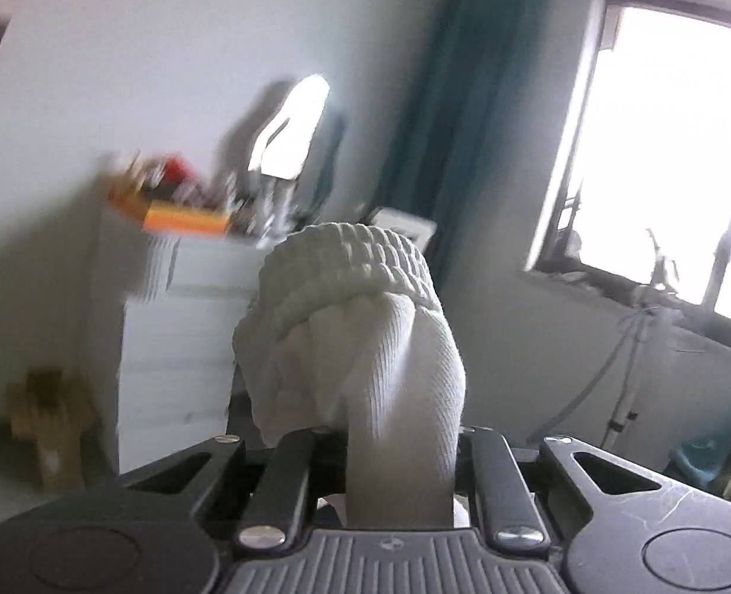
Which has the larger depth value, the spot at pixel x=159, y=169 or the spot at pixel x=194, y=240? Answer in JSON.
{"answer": "spot at pixel x=159, y=169"}
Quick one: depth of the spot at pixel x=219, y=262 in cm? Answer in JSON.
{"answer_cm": 106.0}
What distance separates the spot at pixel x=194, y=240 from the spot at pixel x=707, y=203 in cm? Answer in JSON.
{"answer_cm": 184.5}
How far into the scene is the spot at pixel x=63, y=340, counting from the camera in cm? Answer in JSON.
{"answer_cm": 115.3}
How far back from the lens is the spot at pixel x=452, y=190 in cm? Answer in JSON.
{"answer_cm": 184.5}
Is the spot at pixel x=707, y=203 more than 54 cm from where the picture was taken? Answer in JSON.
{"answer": true}
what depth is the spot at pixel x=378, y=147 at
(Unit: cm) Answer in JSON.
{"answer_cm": 195.3}
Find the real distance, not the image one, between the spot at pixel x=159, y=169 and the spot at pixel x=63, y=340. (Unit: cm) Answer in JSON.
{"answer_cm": 62.3}
